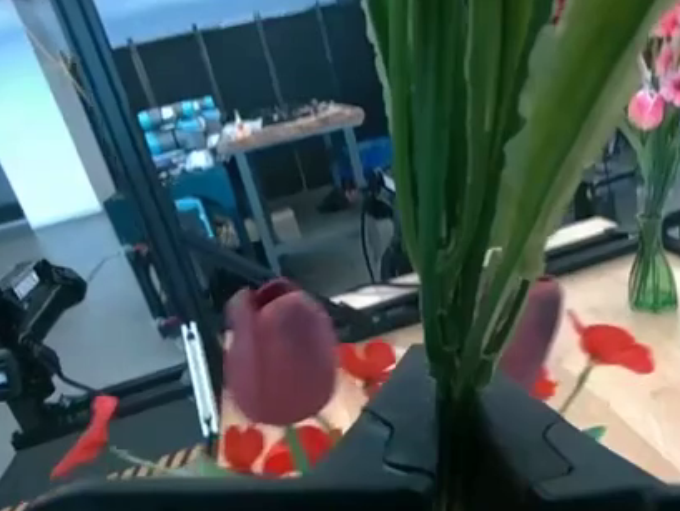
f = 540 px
Input: Say whether the surface at column 343, row 9 is located less than 10 feet from the camera that shot this. Write 1 for yes and 0 for no.
Output: 0
Input: quick q: the surface at column 285, row 25 under 10 feet from the cam? Write 1 for yes and 0 for no.
Output: 0
Input: Estimate the real-world distance between the surface at column 90, row 265 and the surface at column 343, row 9. Use feet.
Output: About 9.6 feet
